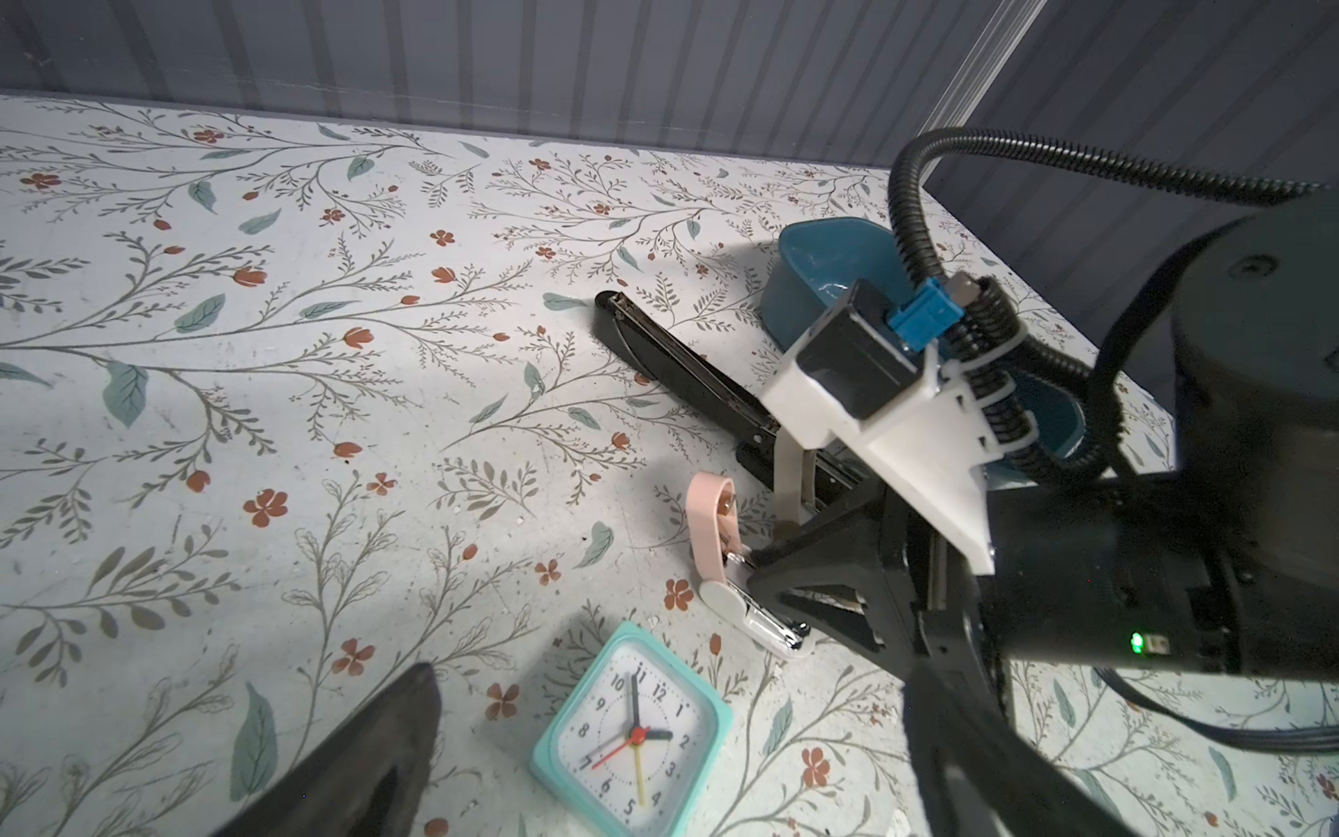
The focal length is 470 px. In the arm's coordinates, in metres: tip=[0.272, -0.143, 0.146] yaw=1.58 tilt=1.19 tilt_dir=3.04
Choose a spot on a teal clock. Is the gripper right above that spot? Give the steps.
Teal clock: pixel (637, 733)
Where the gripper would land: (586, 764)
Offset right in the image ≈ 0.019 m
Offset up in the image ≈ 0.010 m
Image right, in the arm's axes = (cos(yaw), sin(yaw)) = (cos(1.58), sin(1.58)) = (-0.009, 1.000)
Image up, in the arm's axes = (-sin(yaw), cos(yaw)) = (-1.000, -0.009)
Move = offset right × image right + offset up × image up = 0.019 × (-0.009, 1.000) + 0.010 × (-1.000, -0.009) = (-0.010, 0.019) m
Target = tip + move = (0.272, -0.143) + (-0.010, 0.019) = (0.262, -0.124) m
Distance to move = √((-0.010)² + 0.019²) = 0.021 m
Lined up (within 0.02 m)? 0.021 ≥ 0.02, so no
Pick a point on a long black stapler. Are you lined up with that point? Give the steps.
Long black stapler: pixel (674, 363)
Where the gripper would land: (586, 764)
Offset right in the image ≈ 0.035 m
Offset up in the image ≈ 0.205 m
Image right, in the arm's axes = (cos(yaw), sin(yaw)) = (cos(1.58), sin(1.58)) = (-0.009, 1.000)
Image up, in the arm's axes = (-sin(yaw), cos(yaw)) = (-1.000, -0.009)
Move = offset right × image right + offset up × image up = 0.035 × (-0.009, 1.000) + 0.205 × (-1.000, -0.009) = (-0.205, 0.033) m
Target = tip + move = (0.272, -0.143) + (-0.205, 0.033) = (0.067, -0.110) m
Distance to move = √((-0.205)² + 0.033²) = 0.208 m
Lined up (within 0.02 m)? 0.208 ≥ 0.02, so no
